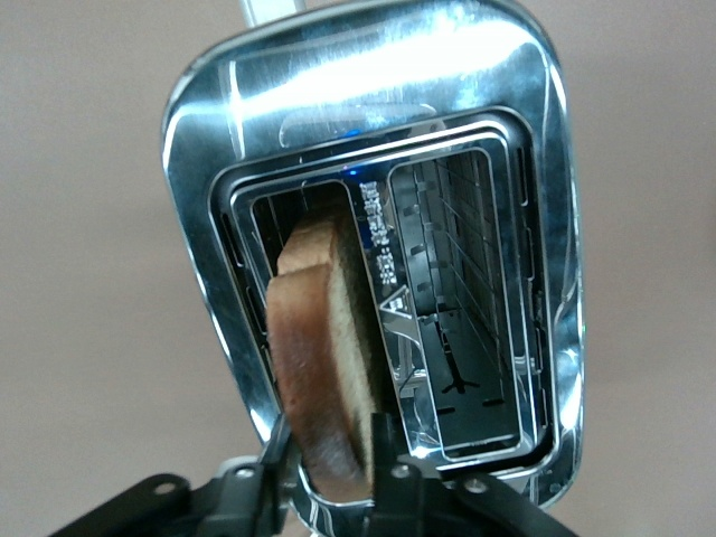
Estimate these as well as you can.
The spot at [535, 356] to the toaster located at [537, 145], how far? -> 8.7cm.
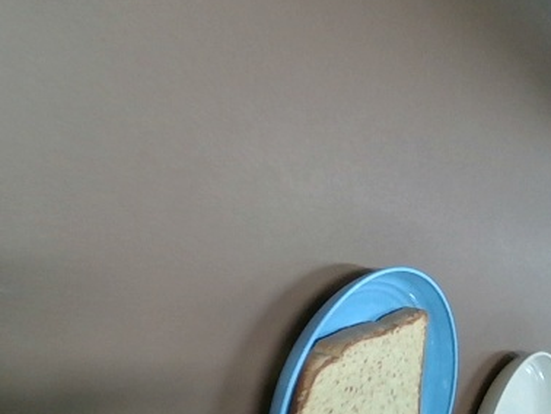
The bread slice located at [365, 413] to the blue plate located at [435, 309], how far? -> 10.6cm.
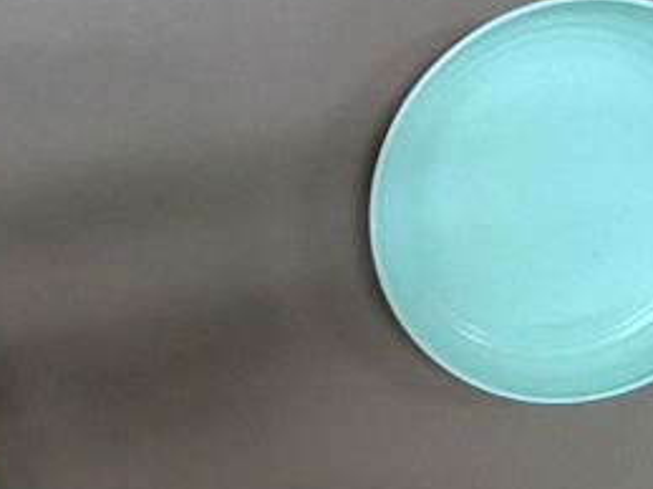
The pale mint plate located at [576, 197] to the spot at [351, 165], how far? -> 11.2cm.
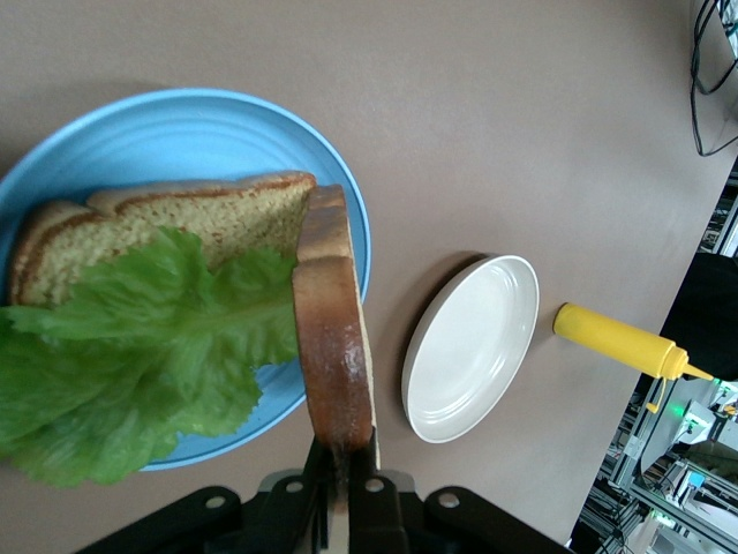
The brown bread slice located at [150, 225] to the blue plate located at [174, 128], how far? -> 4.6cm.
